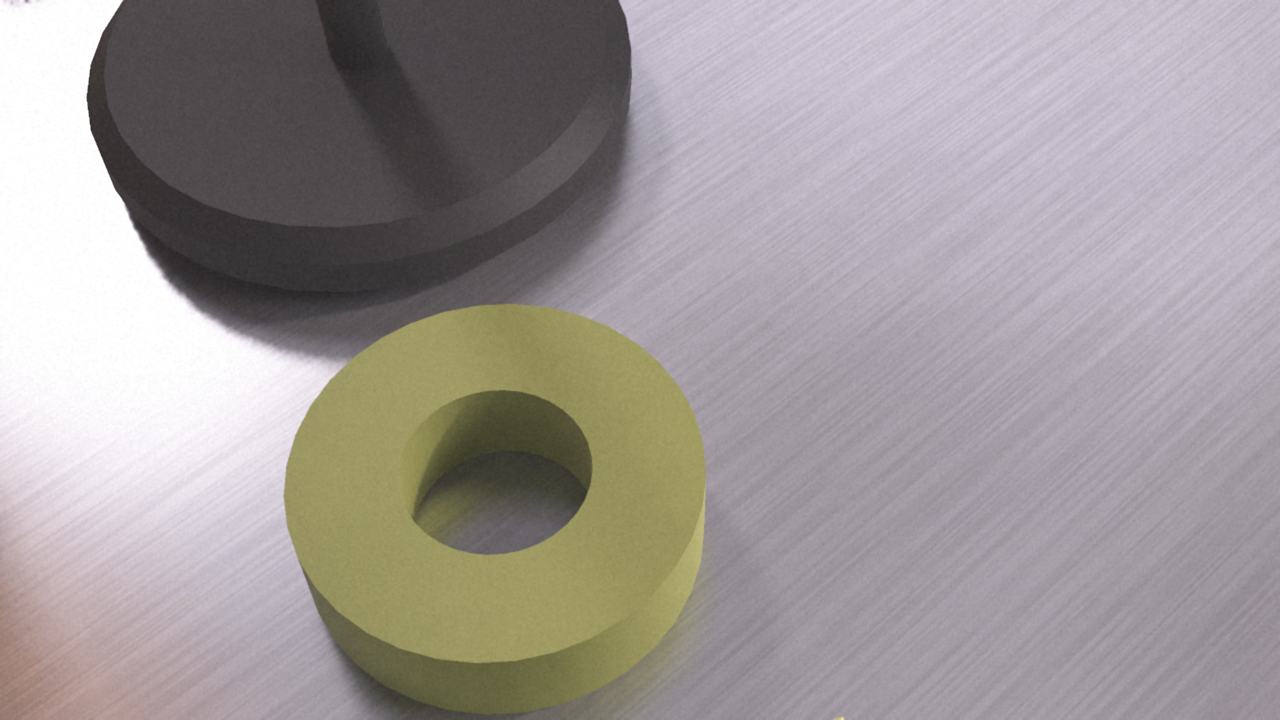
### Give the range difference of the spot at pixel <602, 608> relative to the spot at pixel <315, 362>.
-52 millimetres

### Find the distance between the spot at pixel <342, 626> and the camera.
252 millimetres

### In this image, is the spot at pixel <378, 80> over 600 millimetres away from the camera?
no

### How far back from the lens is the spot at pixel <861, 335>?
302 millimetres

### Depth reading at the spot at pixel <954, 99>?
339 millimetres

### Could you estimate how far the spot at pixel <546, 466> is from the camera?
286 millimetres

